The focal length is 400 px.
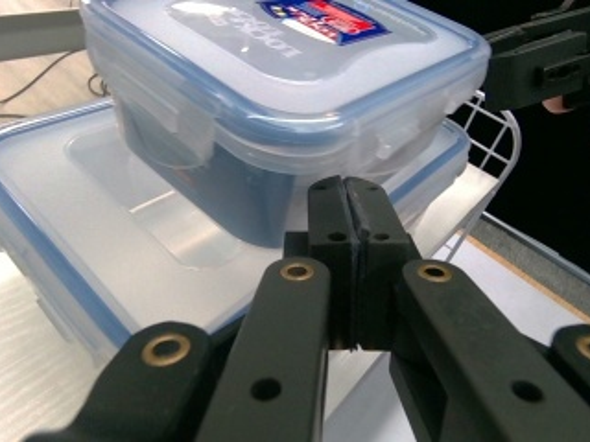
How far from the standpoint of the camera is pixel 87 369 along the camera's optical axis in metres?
0.159

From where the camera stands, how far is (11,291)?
0.179 metres

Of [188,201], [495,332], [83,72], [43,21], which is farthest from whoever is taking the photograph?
[83,72]

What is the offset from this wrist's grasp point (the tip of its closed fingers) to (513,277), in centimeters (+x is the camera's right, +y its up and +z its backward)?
(27.6, -6.7, -40.4)

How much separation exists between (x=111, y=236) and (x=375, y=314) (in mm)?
85

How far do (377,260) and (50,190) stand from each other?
0.363ft

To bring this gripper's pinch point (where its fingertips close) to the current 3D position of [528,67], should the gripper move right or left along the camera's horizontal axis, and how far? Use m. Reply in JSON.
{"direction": "right", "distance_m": 0.080}

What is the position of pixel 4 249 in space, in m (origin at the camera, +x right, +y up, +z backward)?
(-0.088, -0.009, -0.126)

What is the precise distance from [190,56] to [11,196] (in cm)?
7.7

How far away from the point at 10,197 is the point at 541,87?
0.201 meters

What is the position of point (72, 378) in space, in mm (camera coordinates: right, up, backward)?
(-84, -60, -156)

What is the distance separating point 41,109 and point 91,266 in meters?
1.847

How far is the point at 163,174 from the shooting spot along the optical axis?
0.145 metres

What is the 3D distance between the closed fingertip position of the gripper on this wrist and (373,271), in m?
0.031

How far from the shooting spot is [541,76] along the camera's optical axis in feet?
0.517

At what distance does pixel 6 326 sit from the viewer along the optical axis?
0.167 m

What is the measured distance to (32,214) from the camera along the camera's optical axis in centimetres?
12.5

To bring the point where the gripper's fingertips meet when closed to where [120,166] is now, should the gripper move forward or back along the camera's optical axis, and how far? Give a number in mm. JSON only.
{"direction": "forward", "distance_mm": 35}

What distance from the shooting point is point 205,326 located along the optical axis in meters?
0.102

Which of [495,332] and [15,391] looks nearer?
[495,332]

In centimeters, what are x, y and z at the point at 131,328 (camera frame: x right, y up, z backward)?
(-4.2, -2.8, -10.5)

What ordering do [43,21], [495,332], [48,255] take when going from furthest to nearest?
[43,21] > [48,255] > [495,332]

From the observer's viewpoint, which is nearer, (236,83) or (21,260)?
(236,83)

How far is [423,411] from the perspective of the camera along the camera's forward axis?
2.77 inches

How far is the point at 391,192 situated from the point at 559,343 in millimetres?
106

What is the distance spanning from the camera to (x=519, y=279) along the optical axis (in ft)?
1.688
